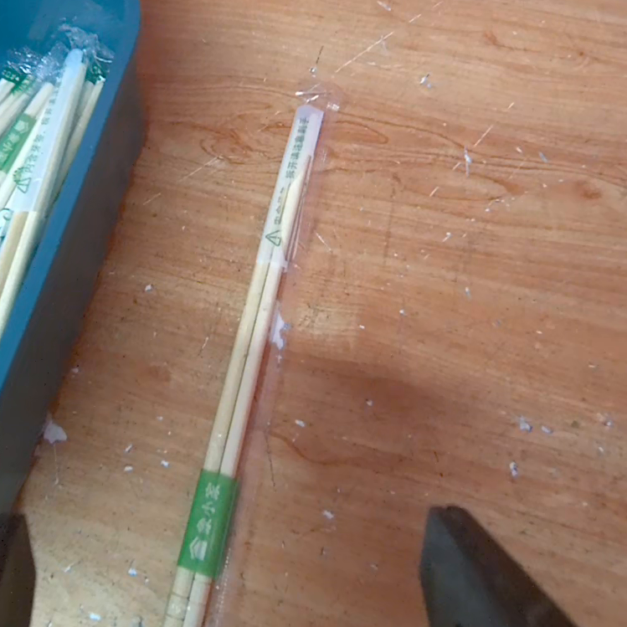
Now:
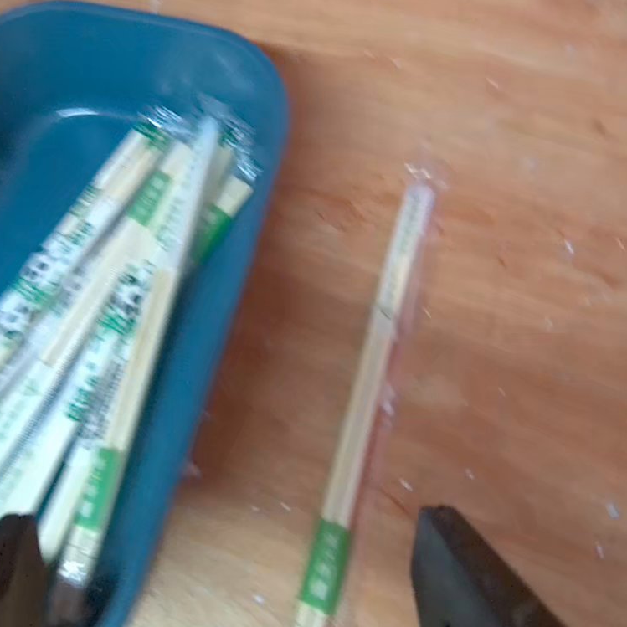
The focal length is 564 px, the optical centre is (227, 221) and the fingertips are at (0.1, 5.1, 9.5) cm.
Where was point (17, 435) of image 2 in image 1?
out of view
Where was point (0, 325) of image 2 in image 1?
out of view
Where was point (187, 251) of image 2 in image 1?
[46, 189]
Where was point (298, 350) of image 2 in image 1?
[180, 291]
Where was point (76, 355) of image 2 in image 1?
out of view
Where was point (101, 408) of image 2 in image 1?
out of view
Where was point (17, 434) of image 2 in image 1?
out of view
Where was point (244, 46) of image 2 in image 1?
out of view
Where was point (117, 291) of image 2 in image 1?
out of view
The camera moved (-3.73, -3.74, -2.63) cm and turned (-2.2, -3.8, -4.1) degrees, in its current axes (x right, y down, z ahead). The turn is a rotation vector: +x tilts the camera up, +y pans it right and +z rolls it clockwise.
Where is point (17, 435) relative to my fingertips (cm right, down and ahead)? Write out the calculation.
In image 1: out of view, so can't triangulate
Estimated depth ≈ 23.5 cm
Right of the camera ≈ -8.8 cm
Down from the camera ≈ 8.4 cm
From the fingertips = (right, down, depth) − fingertips = (-8.8, 8.4, 23.5) − (0.1, 5.1, 9.5) = (-8.9, 3.3, 14.0) cm
Between the fingers? no
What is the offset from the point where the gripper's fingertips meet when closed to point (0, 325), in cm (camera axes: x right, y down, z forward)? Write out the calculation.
In image 1: out of view, so can't triangulate
Estimated depth ≈ 26.0 cm
Right of the camera ≈ -10.5 cm
Down from the camera ≈ 4.5 cm
From the fingertips = (right, down, depth) − fingertips = (-10.5, 4.5, 26.0) − (0.1, 5.1, 9.5) = (-10.6, -0.6, 16.5) cm
Between the fingers? no
